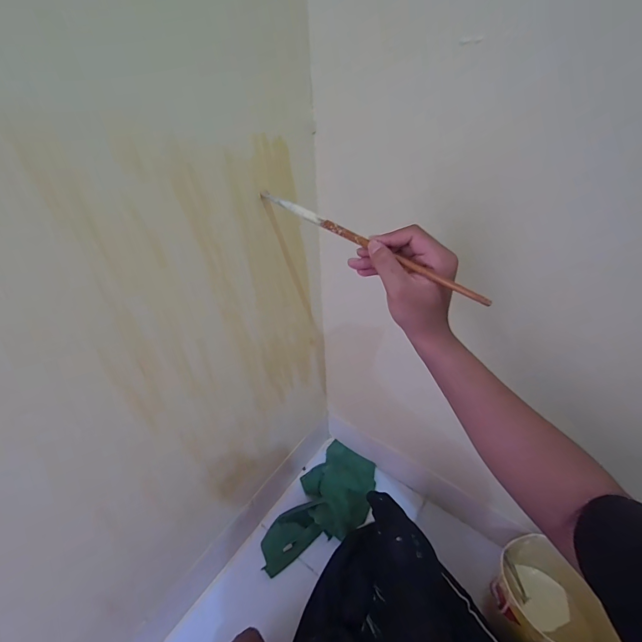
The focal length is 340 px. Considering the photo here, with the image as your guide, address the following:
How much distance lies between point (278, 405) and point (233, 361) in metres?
0.168

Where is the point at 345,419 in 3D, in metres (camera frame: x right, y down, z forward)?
(0.056, 0.232, 0.797)

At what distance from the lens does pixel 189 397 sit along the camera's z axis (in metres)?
0.452

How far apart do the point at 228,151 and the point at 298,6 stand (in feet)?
0.693

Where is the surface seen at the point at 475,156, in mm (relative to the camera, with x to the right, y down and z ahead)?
(173, -184, 377)

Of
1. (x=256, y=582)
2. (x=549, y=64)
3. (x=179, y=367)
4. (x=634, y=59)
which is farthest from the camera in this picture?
(x=256, y=582)

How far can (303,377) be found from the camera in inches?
26.67

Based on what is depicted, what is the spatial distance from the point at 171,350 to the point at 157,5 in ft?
1.402

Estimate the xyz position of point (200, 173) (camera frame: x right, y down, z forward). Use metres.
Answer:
(-0.128, -0.157, 0.356)

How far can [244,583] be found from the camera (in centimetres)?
63.4

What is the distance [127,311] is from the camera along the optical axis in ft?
1.124

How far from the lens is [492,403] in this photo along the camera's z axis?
35.6 cm

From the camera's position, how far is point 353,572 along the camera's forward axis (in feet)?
1.769

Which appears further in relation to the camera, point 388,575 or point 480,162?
point 388,575

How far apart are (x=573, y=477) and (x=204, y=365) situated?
0.438m

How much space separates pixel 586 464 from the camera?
1.136 ft

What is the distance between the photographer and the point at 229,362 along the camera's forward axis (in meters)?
0.493

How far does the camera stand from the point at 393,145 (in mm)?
410

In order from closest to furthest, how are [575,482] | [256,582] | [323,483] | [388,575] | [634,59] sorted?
[634,59], [575,482], [388,575], [256,582], [323,483]

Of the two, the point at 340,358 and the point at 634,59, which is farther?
the point at 340,358

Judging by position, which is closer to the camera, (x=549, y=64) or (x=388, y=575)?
(x=549, y=64)

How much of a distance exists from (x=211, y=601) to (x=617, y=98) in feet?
2.863

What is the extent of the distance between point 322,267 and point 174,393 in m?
0.319
